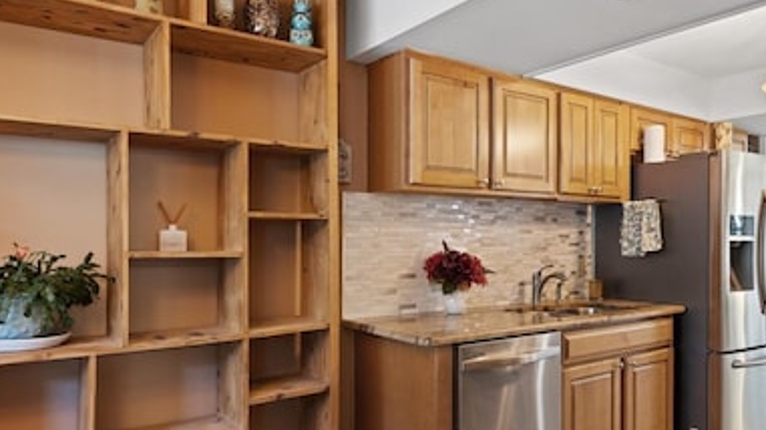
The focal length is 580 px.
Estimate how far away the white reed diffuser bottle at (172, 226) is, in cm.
223.6
